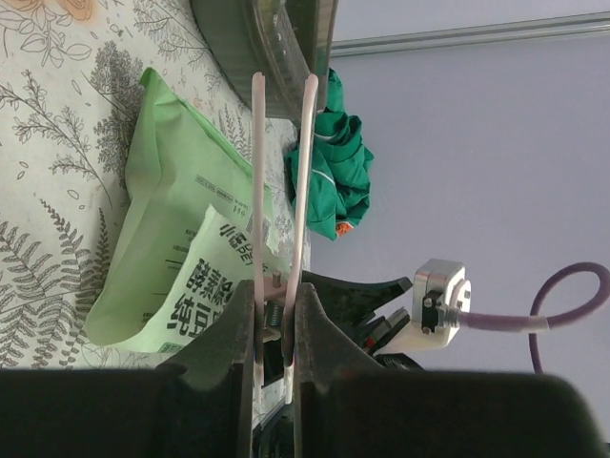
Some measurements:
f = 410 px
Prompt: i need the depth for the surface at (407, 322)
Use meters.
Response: I'd estimate 0.305 meters.

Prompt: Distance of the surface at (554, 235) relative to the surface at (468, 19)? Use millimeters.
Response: Somewhere around 472 millimeters.

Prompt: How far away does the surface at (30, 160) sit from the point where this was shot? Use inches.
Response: Its depth is about 7.4 inches.

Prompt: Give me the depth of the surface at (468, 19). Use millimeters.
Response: Looks like 863 millimeters.

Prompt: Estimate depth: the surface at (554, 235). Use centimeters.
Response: The surface at (554, 235) sits about 83.2 centimeters away.

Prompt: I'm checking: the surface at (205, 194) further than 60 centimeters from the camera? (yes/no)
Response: No.

